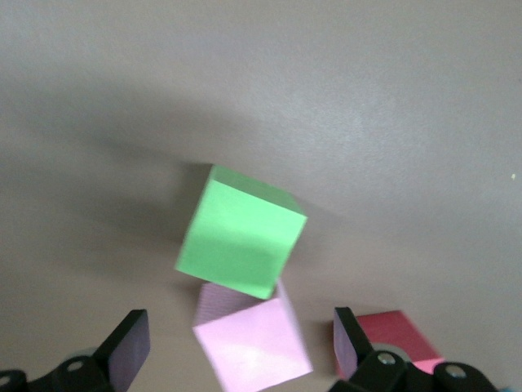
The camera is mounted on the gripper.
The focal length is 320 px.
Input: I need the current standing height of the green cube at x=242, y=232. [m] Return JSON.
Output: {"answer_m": 0.056}
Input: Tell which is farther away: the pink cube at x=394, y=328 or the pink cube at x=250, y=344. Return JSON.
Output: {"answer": "pink cube at x=394, y=328"}
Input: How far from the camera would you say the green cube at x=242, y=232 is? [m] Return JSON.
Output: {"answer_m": 0.187}
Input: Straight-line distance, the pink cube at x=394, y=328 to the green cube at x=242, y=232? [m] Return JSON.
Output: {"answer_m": 0.161}
